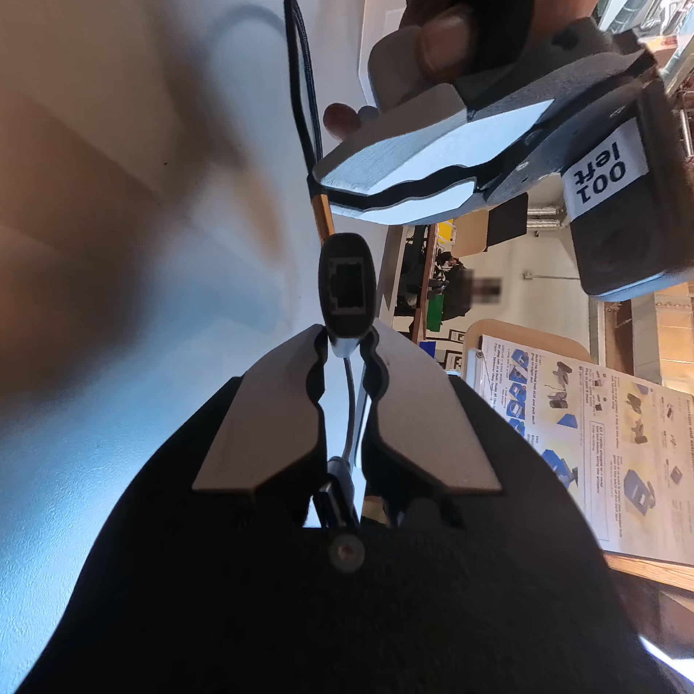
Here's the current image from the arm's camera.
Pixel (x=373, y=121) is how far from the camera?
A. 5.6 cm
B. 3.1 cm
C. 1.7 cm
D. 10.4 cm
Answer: D. 10.4 cm
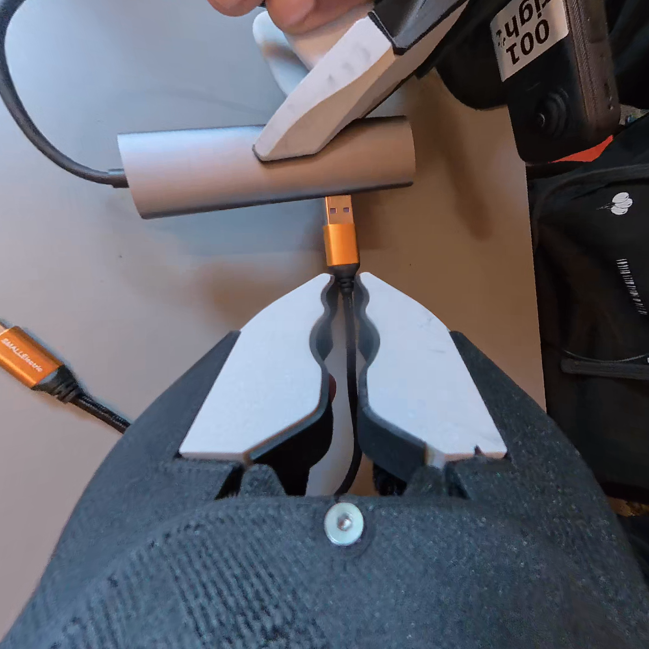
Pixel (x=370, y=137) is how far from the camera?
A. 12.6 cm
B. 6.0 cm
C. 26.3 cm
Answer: A. 12.6 cm
